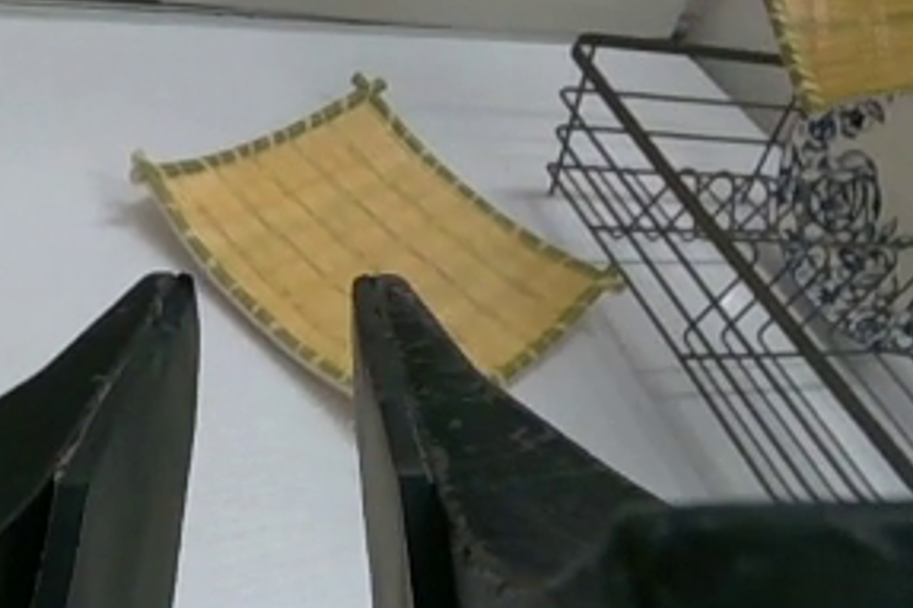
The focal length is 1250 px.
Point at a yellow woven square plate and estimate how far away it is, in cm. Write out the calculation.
Location: (326, 202)
Edges: (244, 143), (521, 371)
Size in the image = sqrt((521 - 244)^2 + (371 - 143)^2) = 359 px
Real size ≈ 21.0 cm
Depth = focal length * real size / size in the image = 1250 * 21.0 / 359 = 73.1 cm
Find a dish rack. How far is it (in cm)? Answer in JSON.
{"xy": [835, 444], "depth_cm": 72.7}
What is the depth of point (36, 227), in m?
0.65
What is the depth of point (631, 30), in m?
1.13
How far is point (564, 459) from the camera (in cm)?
8.8
